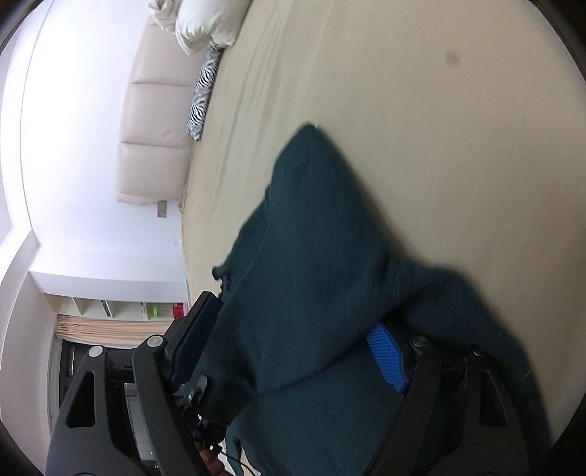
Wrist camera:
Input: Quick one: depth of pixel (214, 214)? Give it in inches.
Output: 16.4
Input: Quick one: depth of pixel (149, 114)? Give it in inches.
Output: 43.3
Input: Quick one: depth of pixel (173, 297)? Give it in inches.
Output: 77.5
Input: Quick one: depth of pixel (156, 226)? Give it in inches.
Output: 71.5
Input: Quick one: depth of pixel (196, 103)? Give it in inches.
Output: 37.9
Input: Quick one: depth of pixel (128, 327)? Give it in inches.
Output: 75.8
